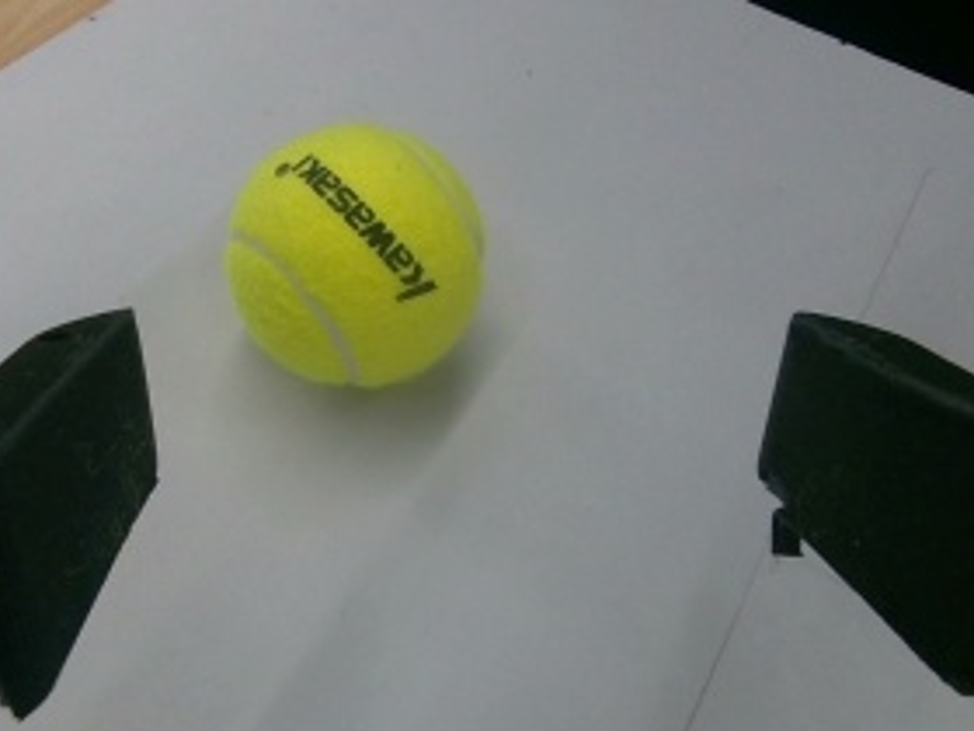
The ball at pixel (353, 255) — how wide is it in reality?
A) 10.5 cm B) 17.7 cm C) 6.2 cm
C

